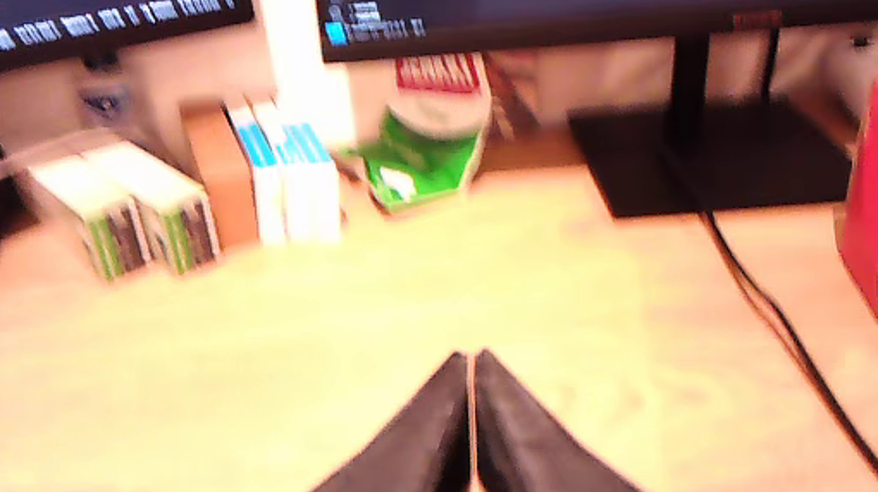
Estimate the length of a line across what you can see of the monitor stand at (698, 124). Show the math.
Real size ≈ 18.5 cm
Edge pixels: (573, 134), (801, 116)
Size in the image = √((801 − 573)² + (134 − 116)²) = 229 px
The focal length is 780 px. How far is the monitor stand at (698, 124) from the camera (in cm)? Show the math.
Distance = focal length × real size ÷ size in the image = 780 × 18.5 ÷ 229 = 63.0 cm
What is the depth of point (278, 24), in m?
0.600
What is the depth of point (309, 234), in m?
0.525
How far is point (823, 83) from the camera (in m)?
0.678
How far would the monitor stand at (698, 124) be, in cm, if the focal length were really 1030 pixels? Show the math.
Distance = focal length × real size ÷ size in the image = 1030 × 18.5 ÷ 229 = 83.2 cm
